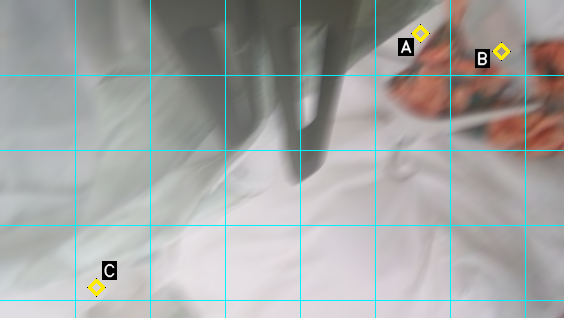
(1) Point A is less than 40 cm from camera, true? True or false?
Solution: False.
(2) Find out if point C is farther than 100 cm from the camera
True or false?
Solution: True.
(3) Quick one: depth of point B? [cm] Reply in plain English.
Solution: Point B sits about 78.5 cm away.
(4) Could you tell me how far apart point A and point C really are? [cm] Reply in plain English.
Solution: 135.6 cm or so.
